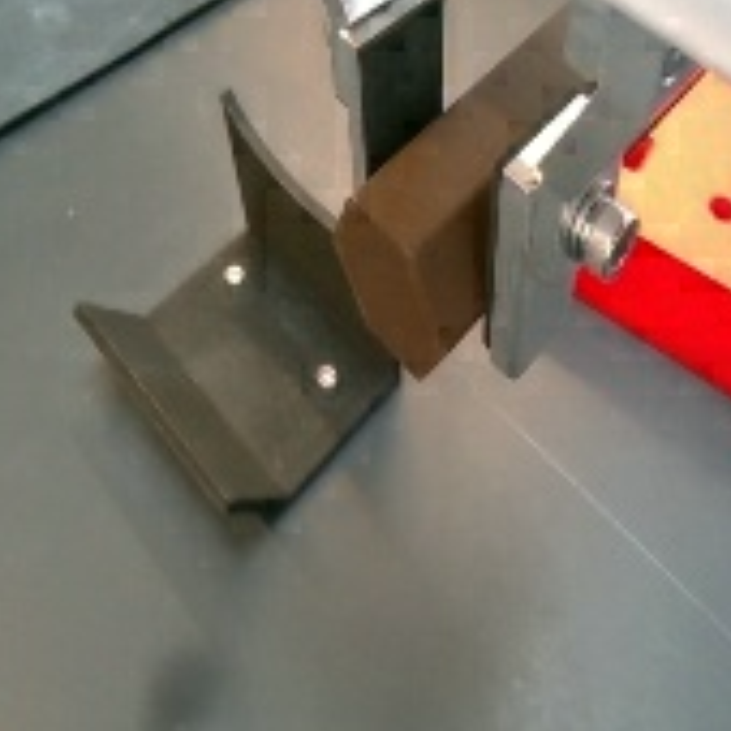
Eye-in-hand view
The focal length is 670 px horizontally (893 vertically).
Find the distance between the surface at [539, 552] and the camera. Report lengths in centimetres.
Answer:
roughly 29.9 cm
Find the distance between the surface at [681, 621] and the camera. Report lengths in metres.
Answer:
roughly 0.279 m
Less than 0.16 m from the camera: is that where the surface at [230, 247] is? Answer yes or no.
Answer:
no
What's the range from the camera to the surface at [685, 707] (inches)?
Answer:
roughly 10.3 in
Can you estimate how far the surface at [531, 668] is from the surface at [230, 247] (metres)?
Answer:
roughly 0.237 m
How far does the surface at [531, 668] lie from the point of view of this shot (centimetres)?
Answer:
roughly 27.5 cm
